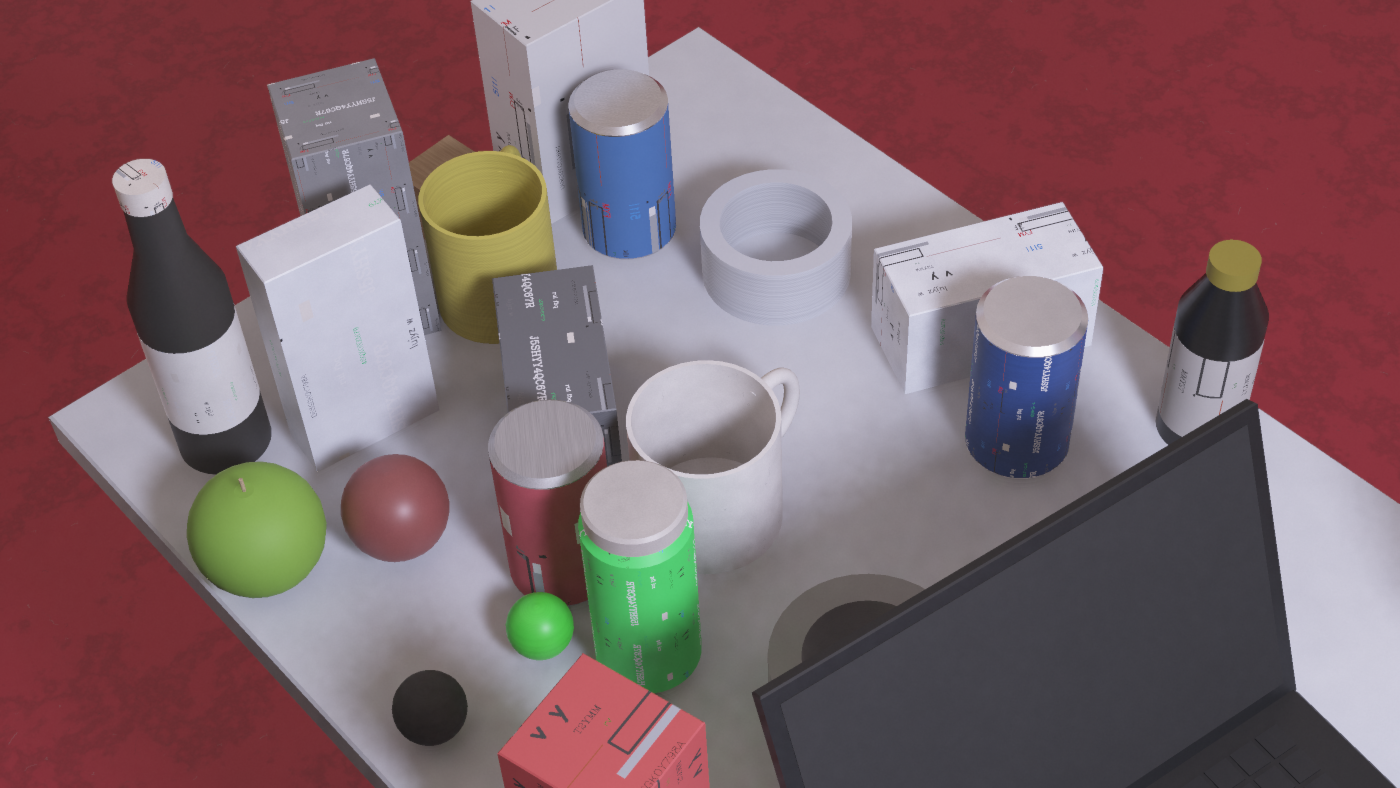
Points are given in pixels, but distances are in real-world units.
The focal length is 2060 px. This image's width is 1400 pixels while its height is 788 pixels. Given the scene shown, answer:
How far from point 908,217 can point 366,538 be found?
18.15 inches

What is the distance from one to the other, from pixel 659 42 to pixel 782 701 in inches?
81.33

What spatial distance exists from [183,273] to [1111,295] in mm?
1598

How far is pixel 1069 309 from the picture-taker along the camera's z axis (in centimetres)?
122.1

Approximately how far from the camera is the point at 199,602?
7.616 feet

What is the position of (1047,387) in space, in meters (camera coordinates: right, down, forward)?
(0.206, -0.004, 1.225)

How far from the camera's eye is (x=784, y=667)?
1.151 m

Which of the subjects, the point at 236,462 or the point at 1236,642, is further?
the point at 236,462

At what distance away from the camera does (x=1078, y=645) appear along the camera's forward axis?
1.068 m

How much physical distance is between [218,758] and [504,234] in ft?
3.509

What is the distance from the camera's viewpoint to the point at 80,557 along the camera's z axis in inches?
93.30

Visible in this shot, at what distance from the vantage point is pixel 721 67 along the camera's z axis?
5.142 feet

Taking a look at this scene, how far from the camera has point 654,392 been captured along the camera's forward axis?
1.244 m

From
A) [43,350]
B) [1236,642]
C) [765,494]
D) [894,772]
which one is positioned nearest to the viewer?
[894,772]

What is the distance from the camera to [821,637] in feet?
3.903

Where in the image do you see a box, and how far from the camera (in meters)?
[341,325], 1.247 meters

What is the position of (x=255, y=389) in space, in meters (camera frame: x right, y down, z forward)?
(-0.280, -0.003, 1.302)

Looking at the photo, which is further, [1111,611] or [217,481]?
[217,481]
